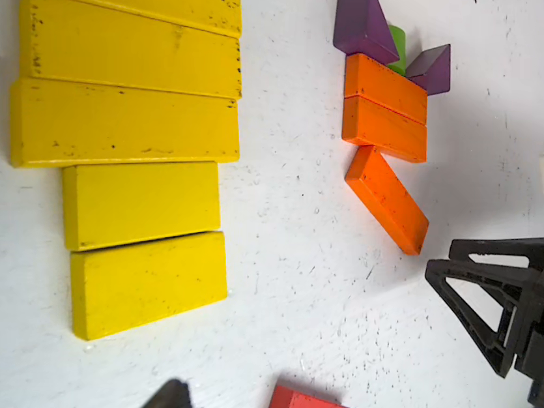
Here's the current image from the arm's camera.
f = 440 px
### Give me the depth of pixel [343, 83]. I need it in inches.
The camera is 11.8 in from pixel [343, 83].

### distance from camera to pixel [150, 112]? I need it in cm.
The camera is 19.9 cm from pixel [150, 112].

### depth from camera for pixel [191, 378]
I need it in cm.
Around 22.9 cm.

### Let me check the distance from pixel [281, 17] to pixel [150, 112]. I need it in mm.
About 111 mm.

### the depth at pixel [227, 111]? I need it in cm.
22.2 cm or so.

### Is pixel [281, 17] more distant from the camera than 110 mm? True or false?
True

